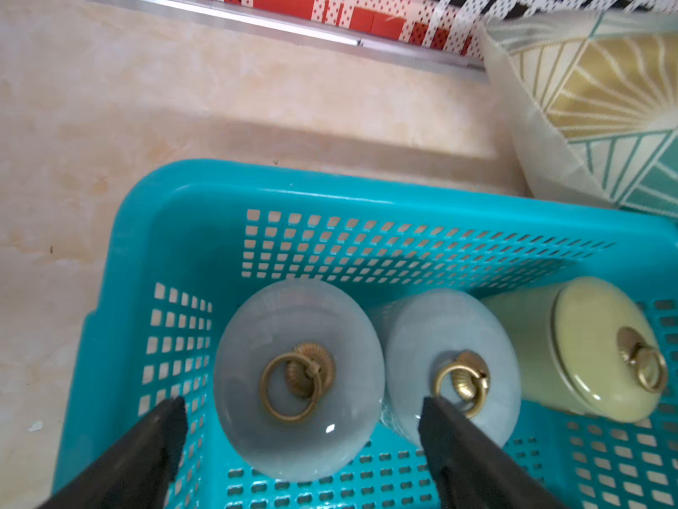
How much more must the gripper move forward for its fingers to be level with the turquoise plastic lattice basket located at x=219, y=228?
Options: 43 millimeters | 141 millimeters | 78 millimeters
78 millimeters
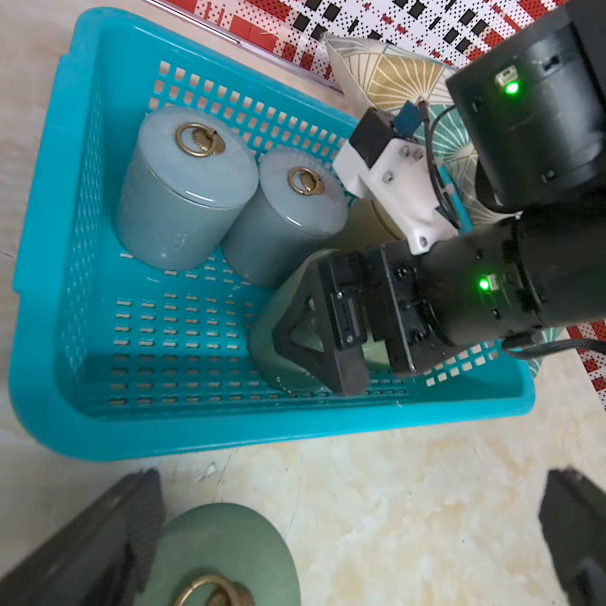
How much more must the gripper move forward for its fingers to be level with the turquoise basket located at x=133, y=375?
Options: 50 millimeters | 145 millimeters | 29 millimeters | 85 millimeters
145 millimeters
